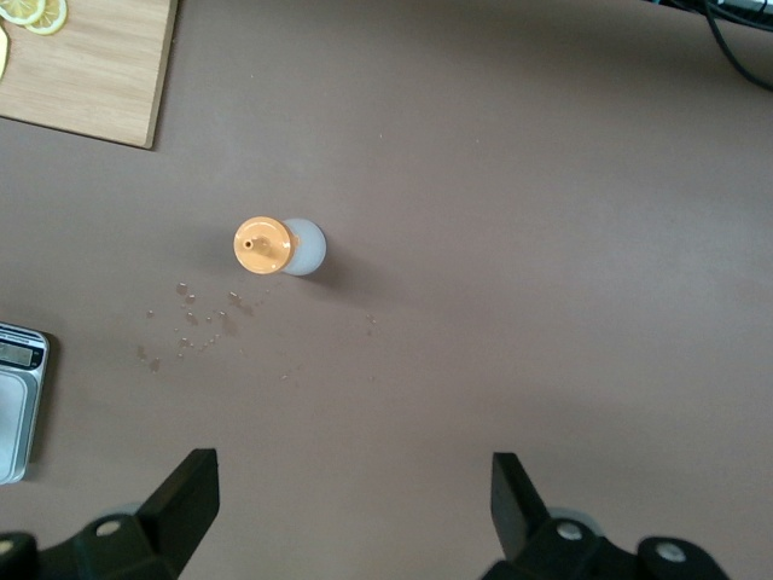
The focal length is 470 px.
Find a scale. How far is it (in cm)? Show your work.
Location: (22, 344)
Edges: (24, 329), (24, 473)
Apparent span = 473 - 329 = 144 px
Physical span ≈ 18.9 cm
Depth = focal length × physical span / apparent span = 470 × 18.9 / 144 = 61.7 cm
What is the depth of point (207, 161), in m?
0.584
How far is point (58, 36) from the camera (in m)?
0.557
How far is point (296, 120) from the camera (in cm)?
57.8
